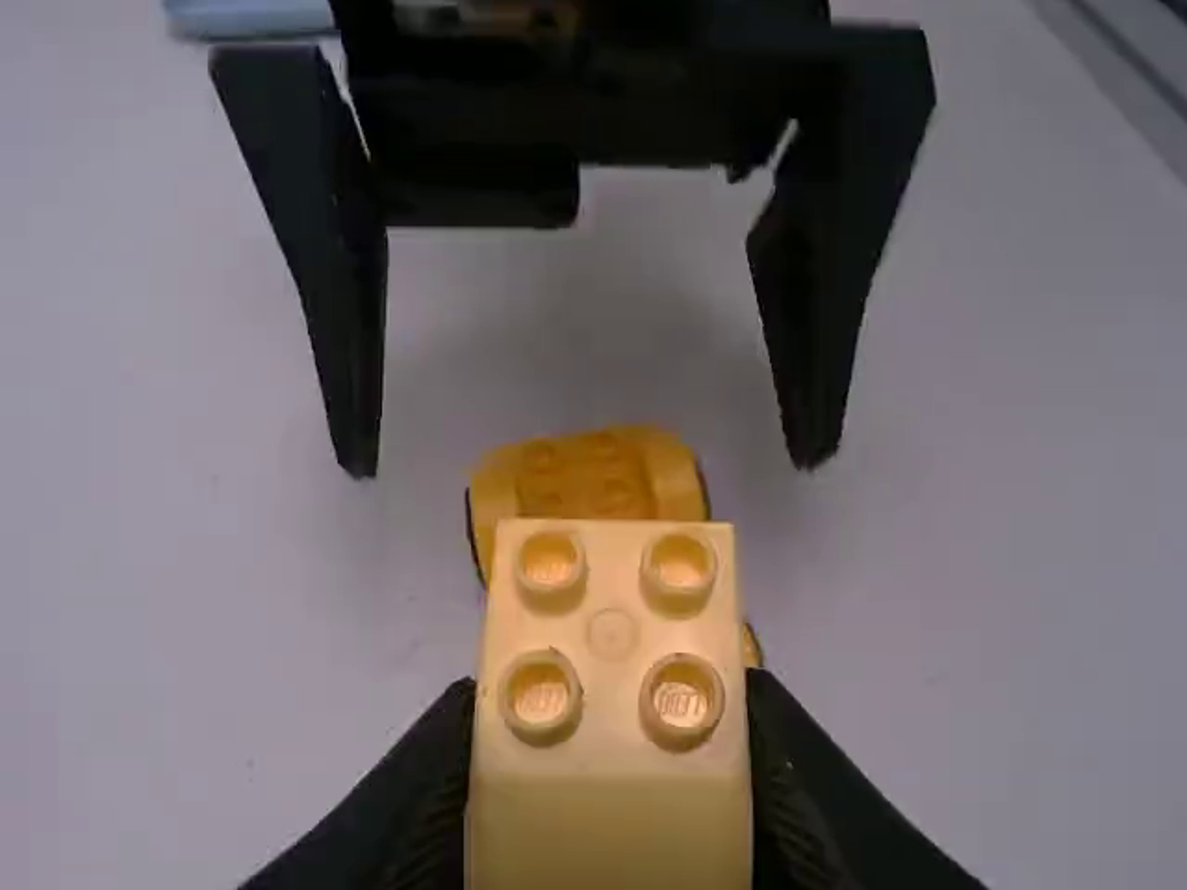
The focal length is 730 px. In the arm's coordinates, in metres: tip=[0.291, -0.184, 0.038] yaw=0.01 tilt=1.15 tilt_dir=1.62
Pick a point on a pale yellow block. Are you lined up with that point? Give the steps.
Pale yellow block: at (612, 755)
Going straight down, the gripper lands at: (613, 714)
Gap right in the picture ≈ 0.001 m
Gap up in the picture ≈ -0.009 m
Picture right, in the arm's axes = (cos(yaw), sin(yaw)) = (cos(0.01), sin(0.01)) = (1.000, 0.010)
Picture up, in the arm's axes = (-sin(yaw), cos(yaw)) = (-0.010, 1.000)
Move = gap right × picture right + gap up × picture up = 0.001 × (1.000, 0.010) + (-0.009) × (-0.010, 1.000) = (0.001, -0.009) m
Target = tip + move = (0.291, -0.184) + (0.001, -0.009) = (0.292, -0.193) m
Length of the move = √(0.001² + (-0.009)²) = 0.009 m
Lined up (within 0.02 m)? 0.009 < 0.02, so yes
